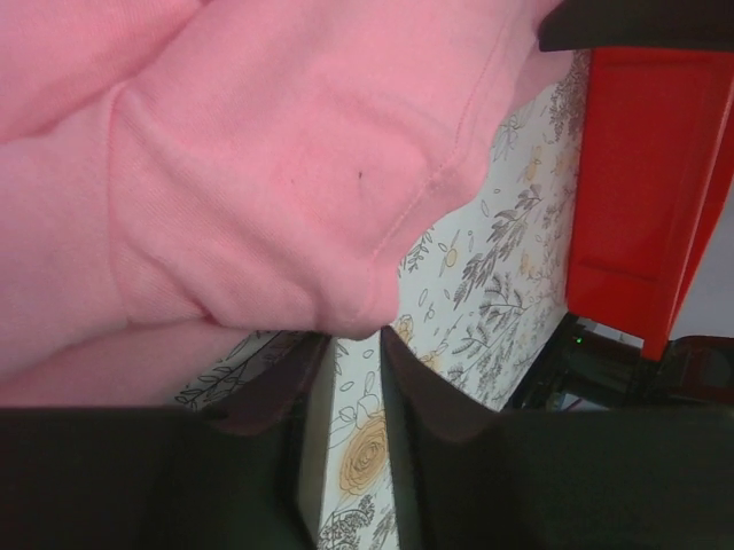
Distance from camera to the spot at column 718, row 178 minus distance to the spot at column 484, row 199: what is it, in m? 0.26 m.
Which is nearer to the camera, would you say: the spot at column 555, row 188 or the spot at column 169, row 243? The spot at column 169, row 243.
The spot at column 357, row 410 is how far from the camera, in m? 0.19 m.
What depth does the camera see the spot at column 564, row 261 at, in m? 0.36 m.
